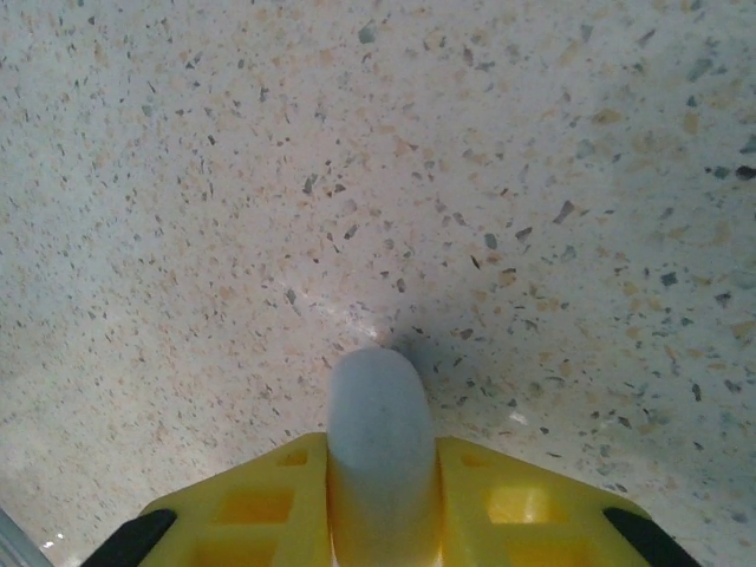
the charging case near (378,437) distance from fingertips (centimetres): 1.6
